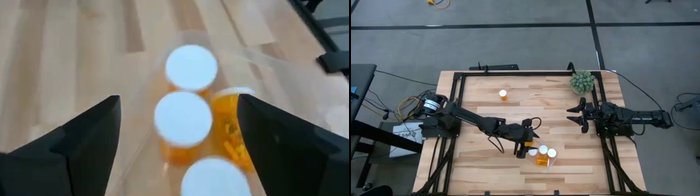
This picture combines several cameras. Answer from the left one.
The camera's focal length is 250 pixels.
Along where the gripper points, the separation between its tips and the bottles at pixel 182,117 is 0.07 m.
